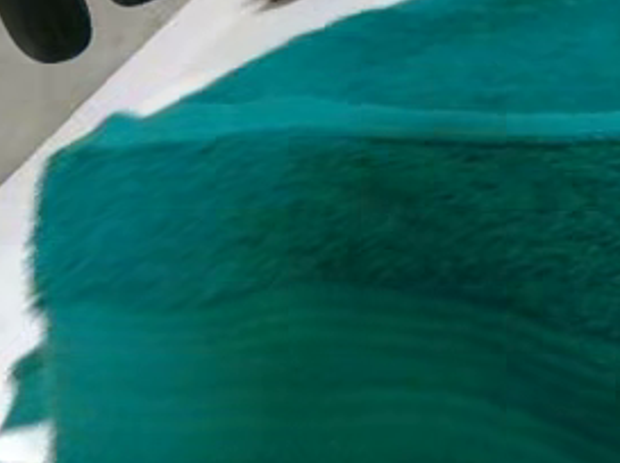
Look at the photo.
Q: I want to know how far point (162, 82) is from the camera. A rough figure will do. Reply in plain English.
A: Maybe 0.64 m.
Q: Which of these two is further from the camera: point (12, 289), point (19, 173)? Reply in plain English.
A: Point (19, 173) is further.
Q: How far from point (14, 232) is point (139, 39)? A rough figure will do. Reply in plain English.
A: They're about 0.33 m apart.
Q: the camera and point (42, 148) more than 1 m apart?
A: No
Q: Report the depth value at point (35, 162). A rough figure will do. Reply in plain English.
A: Around 0.70 m.
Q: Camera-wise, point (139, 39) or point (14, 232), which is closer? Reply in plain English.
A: It looks like point (14, 232) is nearer.
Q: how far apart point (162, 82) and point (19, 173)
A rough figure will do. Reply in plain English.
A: Roughly 0.15 m.
